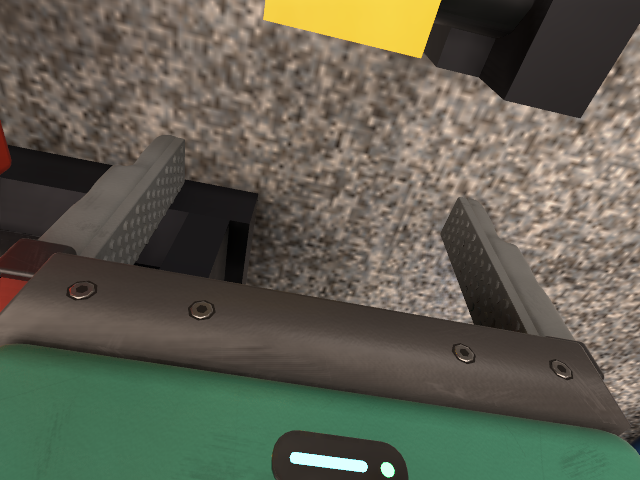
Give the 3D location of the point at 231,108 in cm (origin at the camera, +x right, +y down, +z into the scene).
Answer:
(-4.3, -6.4, 19.4)

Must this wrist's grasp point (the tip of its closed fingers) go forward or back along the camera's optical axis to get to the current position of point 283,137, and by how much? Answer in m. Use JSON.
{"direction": "forward", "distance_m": 0.039}

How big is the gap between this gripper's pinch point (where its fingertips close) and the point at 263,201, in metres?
0.07

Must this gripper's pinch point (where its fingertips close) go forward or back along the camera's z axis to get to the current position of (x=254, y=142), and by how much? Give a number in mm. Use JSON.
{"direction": "forward", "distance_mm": 41}

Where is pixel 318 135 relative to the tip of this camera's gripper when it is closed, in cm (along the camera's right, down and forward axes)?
(-0.1, -3.2, 3.8)

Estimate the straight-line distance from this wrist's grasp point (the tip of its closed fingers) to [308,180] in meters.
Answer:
0.06

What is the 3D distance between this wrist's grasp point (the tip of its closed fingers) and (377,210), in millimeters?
72

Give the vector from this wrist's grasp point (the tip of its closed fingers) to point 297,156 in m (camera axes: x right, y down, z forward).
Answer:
(-0.013, -0.023, 0.045)

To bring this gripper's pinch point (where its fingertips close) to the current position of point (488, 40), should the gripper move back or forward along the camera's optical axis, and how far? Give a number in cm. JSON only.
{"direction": "back", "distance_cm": 8.0}

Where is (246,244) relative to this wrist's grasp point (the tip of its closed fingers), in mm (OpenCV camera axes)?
(-39, 23, 43)

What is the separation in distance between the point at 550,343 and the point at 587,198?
17.4cm

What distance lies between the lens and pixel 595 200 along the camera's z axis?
220mm

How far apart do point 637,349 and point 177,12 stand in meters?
0.37

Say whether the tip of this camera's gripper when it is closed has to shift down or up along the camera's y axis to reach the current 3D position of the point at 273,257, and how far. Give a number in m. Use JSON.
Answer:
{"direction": "down", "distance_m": 0.032}

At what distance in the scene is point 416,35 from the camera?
0.238 ft

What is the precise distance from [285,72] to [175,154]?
7.2 cm

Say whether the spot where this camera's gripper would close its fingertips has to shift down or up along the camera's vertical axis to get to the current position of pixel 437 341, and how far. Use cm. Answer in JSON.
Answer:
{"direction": "down", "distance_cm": 4.1}

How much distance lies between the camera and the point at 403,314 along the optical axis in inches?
3.22

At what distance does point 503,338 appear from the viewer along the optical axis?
0.271 ft

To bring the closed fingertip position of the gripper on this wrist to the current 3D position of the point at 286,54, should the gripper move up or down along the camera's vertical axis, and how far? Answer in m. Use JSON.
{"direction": "up", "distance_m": 0.063}
